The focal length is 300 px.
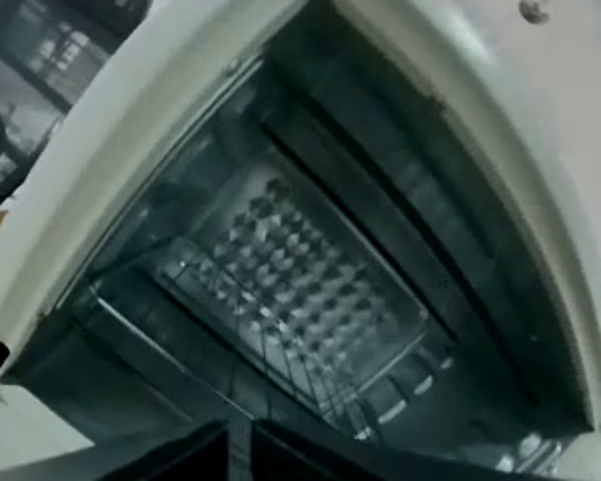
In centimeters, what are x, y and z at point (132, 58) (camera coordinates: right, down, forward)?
(-4.1, -4.9, 6.6)

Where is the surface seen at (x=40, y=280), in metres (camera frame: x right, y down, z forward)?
(-0.083, 0.011, 0.074)

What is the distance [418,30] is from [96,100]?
9.4 cm

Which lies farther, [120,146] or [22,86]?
[22,86]

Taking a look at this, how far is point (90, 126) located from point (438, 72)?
10.3 centimetres

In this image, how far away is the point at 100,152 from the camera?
6.9 cm

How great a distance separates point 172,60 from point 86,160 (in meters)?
0.036

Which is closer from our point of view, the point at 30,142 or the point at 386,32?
the point at 386,32

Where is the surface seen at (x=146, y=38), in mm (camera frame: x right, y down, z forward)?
(-38, -55, 65)

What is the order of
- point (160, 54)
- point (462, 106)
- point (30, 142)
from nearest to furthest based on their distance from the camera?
point (160, 54) < point (462, 106) < point (30, 142)

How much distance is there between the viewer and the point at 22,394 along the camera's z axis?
0.275 ft

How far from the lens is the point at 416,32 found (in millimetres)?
83

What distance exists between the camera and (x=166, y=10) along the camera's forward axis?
6.5cm

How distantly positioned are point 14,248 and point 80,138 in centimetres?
4.0

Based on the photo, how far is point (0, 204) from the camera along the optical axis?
0.306 meters

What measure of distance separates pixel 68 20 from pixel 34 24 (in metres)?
0.072

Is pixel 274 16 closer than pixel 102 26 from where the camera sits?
Yes

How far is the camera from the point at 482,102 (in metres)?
0.088

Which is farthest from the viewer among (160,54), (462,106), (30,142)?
(30,142)

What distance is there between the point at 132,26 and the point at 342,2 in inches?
19.42

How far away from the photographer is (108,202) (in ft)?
0.257

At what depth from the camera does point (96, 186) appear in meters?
0.073

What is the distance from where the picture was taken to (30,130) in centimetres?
33.8
